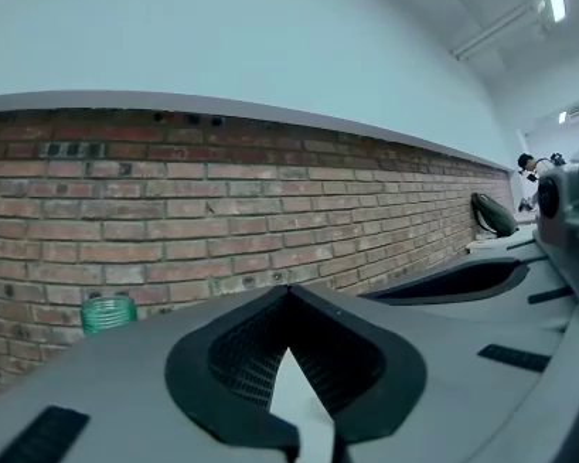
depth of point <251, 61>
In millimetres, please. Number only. 532
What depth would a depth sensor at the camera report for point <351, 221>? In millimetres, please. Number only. 852
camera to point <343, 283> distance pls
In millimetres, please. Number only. 817
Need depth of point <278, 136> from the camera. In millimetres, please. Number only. 721
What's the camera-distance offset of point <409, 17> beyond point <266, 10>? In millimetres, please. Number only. 650
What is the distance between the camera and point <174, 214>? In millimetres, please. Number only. 569
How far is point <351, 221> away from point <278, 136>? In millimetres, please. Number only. 441
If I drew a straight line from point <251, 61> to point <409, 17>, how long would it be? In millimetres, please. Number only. 1996
